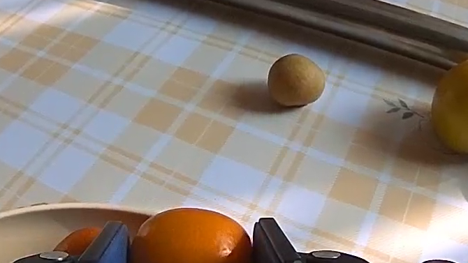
If columns are counted from the image's right edge, is the kiwi at (x=297, y=79)'s column number minus the orange at (x=194, y=261)'s positive or negative?
A) negative B) positive

A

Suppose this picture is shown in a mirrored, selfie-style preview. Does the kiwi at (x=297, y=79) appear on the left or right side of the orange at (x=194, y=261)?
A) left B) right

A

If I tell someone to run a cable straight from the camera to one object, which needs more cable, the kiwi at (x=297, y=79) or the orange at (x=194, y=261)?
A) the orange B) the kiwi

B

Suppose the gripper picks items starting from the bottom of the frame and working up. Which of the orange at (x=194, y=261) or the kiwi at (x=297, y=79) does it pick first?
A) the kiwi B) the orange

B

